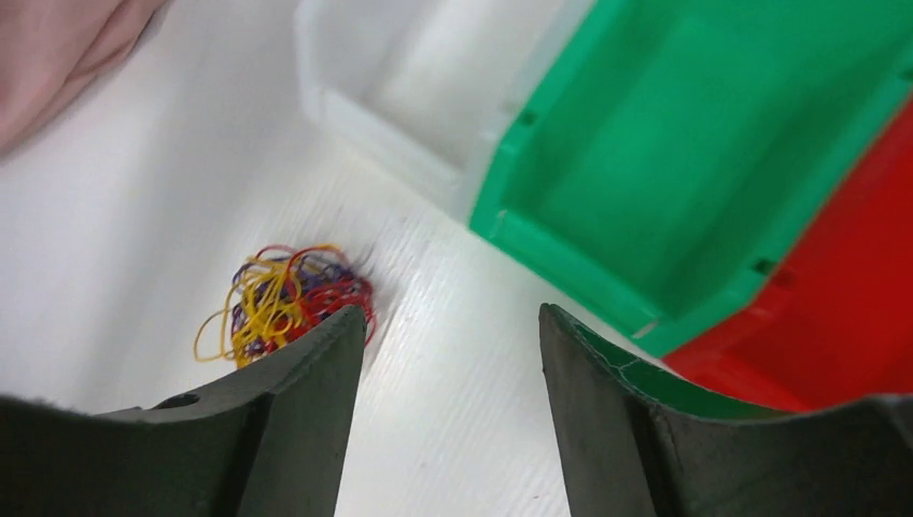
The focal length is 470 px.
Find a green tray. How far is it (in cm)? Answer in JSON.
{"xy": [712, 105], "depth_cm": 25.7}
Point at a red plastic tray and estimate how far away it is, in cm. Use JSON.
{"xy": [813, 349], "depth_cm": 24.8}
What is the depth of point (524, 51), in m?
0.280
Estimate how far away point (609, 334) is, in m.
0.269
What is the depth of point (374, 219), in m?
0.299
